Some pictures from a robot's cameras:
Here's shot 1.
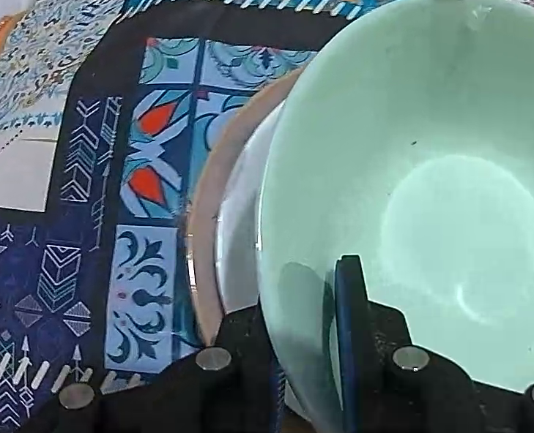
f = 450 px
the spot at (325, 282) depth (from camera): 5 inches
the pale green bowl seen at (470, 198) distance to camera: 6 inches
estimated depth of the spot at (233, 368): 3 inches
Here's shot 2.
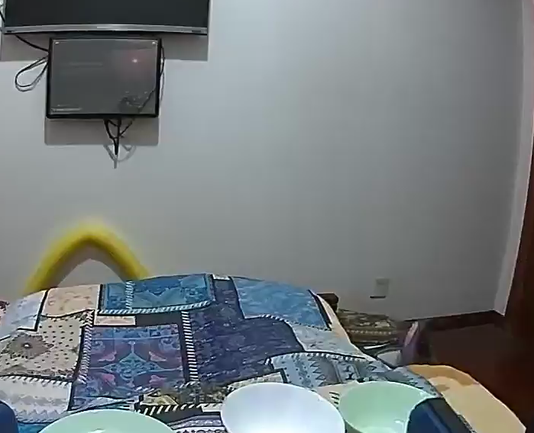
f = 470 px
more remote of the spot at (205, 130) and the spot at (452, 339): the spot at (452, 339)
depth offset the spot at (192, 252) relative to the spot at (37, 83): 12 inches
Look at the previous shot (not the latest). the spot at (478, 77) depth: 5 inches
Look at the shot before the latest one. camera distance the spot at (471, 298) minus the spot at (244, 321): 2 inches
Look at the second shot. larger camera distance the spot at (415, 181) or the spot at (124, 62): the spot at (415, 181)
